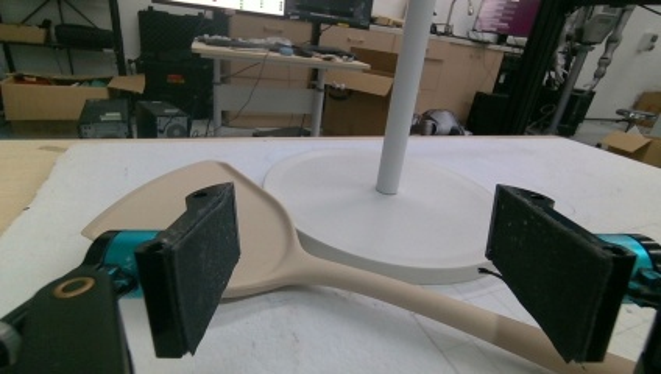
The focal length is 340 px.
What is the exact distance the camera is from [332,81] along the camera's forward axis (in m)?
2.206

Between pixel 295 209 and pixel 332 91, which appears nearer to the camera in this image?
pixel 295 209

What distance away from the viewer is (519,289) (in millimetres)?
89

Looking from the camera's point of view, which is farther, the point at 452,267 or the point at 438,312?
the point at 452,267

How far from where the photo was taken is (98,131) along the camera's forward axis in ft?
4.160

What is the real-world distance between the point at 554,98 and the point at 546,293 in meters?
4.026

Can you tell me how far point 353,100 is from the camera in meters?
2.399

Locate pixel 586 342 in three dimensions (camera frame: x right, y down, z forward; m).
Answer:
(0.051, 0.031, 0.067)

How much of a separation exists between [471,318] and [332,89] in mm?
2416

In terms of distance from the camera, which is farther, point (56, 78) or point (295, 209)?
point (56, 78)

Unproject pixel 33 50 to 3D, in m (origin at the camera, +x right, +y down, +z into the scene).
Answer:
(-2.119, -0.975, 2.398)

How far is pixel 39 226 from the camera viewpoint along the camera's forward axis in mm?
211

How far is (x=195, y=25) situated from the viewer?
2.548 metres

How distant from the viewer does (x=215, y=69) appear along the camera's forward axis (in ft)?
5.768

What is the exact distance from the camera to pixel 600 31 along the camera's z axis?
9.186 feet

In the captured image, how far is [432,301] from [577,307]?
10.2cm

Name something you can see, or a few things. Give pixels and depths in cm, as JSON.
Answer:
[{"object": "desk", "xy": [273, 53], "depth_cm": 145.1}, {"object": "spatula", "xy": [258, 234], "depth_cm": 21.9}]

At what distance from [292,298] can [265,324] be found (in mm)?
22
